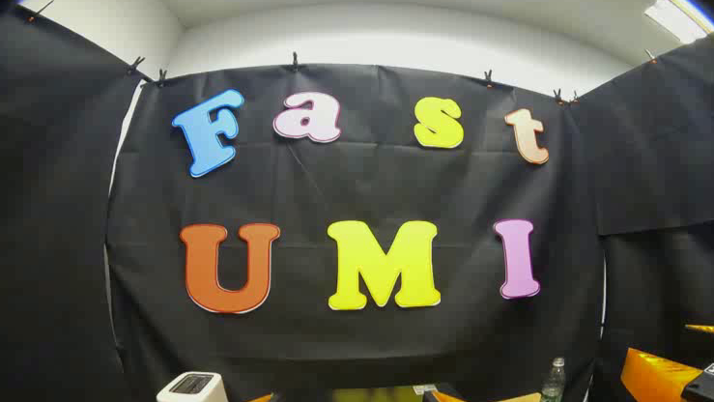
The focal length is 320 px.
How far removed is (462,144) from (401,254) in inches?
19.90

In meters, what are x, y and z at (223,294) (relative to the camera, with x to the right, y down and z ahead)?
(-0.417, 0.309, 0.850)

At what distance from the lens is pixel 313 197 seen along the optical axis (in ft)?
3.191

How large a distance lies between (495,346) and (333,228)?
0.709m

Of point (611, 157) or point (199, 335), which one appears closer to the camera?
point (199, 335)

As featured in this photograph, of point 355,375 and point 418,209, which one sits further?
point 418,209

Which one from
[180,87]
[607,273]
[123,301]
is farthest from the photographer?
[180,87]

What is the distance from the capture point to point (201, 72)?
1087 millimetres

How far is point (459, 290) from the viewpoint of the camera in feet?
3.000

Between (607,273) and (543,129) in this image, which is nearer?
(607,273)

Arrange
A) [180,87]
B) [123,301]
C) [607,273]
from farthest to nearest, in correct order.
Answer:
[180,87]
[607,273]
[123,301]

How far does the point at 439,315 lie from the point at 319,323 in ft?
1.246

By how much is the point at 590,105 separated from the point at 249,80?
1.411 m

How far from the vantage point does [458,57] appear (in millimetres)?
1179

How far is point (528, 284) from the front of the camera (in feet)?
3.059

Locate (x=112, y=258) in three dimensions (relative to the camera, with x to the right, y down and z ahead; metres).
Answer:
(-0.815, 0.160, 0.776)

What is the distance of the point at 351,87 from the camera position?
1102mm

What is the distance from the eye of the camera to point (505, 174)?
1.043 meters

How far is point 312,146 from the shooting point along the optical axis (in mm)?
1021

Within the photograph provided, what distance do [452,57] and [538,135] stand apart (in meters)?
0.520

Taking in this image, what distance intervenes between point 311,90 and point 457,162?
0.604m

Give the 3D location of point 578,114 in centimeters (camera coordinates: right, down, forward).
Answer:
(99.5, -52.4, 111.4)

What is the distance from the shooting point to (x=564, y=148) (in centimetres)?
110.4
